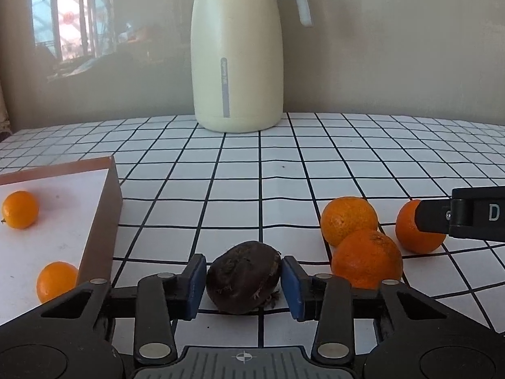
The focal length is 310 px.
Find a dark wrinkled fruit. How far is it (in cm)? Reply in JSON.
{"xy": [243, 278], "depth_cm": 13.2}
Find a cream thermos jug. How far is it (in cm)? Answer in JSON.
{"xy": [236, 41], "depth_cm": 35.4}
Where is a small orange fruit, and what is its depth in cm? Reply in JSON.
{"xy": [417, 242], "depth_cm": 17.9}
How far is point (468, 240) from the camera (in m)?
0.195
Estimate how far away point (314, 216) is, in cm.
23.9
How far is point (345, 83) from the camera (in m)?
0.496
